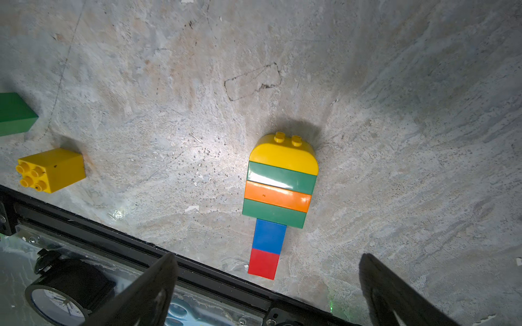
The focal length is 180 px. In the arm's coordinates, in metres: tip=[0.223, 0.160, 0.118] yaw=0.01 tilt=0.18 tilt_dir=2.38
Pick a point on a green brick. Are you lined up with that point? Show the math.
Green brick: pixel (281, 178)
Spot straight below the gripper: (278, 186)
Error right in the picture ≈ 0.003 m
Error up in the picture ≈ 0.008 m
Picture right, in the arm's axes = (cos(yaw), sin(yaw)) = (cos(0.01), sin(0.01)) = (1.000, 0.010)
Picture up, in the arm's axes = (-sin(yaw), cos(yaw)) = (-0.010, 1.000)
Move = error right × picture right + error up × picture up = 0.003 × (1.000, 0.010) + 0.008 × (-0.010, 1.000) = (0.003, 0.008) m
Target = tip + move = (0.223, 0.160) + (0.003, 0.008) = (0.226, 0.168) m
Length of the move = √(0.003² + 0.008²) = 0.009 m
Lined up (within 0.02 m)? 0.009 < 0.02, so yes
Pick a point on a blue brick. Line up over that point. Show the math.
Blue brick: pixel (269, 234)
Spot straight below the gripper: (278, 186)
Error right in the picture ≈ -0.008 m
Error up in the picture ≈ -0.055 m
Picture right, in the arm's axes = (cos(yaw), sin(yaw)) = (cos(0.01), sin(0.01)) = (1.000, 0.010)
Picture up, in the arm's axes = (-sin(yaw), cos(yaw)) = (-0.010, 1.000)
Move = error right × picture right + error up × picture up = -0.008 × (1.000, 0.010) + (-0.055) × (-0.010, 1.000) = (-0.007, -0.055) m
Target = tip + move = (0.223, 0.160) + (-0.007, -0.055) = (0.216, 0.105) m
Length of the move = √((-0.007)² + (-0.055)²) = 0.055 m
Lined up to begin with (within 0.02 m)? 0.055 ≥ 0.02, so no
